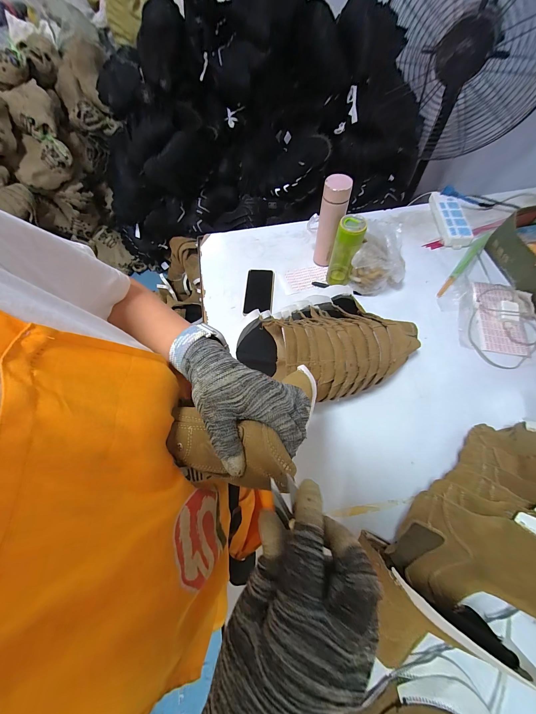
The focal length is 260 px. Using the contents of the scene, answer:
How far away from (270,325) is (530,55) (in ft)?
3.851

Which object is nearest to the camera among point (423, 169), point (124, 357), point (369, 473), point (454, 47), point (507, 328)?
point (124, 357)

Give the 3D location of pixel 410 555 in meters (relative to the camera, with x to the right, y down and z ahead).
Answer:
(0.229, 0.317, 0.410)

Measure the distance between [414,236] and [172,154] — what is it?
1.285 metres

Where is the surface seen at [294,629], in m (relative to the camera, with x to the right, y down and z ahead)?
(0.014, 0.146, 0.137)

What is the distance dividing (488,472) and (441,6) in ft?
4.321

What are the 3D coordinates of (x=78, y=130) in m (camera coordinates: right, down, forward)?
(-1.112, -1.325, 1.501)

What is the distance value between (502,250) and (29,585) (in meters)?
1.069

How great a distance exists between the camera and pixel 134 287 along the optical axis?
0.326 meters

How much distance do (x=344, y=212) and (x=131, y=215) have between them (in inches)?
61.64

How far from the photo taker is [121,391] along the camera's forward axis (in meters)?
0.200

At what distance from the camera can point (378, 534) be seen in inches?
19.09

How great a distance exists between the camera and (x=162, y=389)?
9.75 inches

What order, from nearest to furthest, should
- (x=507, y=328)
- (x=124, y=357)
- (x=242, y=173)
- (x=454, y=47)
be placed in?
1. (x=124, y=357)
2. (x=507, y=328)
3. (x=454, y=47)
4. (x=242, y=173)

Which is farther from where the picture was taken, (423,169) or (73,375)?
(423,169)

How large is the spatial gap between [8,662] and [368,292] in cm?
79.9

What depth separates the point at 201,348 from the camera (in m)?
0.275

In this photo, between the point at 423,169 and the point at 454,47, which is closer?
the point at 454,47

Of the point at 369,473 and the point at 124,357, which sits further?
the point at 369,473

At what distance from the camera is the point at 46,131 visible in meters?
1.335

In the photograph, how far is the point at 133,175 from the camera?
54.97 inches

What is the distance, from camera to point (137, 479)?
189 mm

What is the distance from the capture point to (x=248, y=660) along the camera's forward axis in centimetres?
14.0
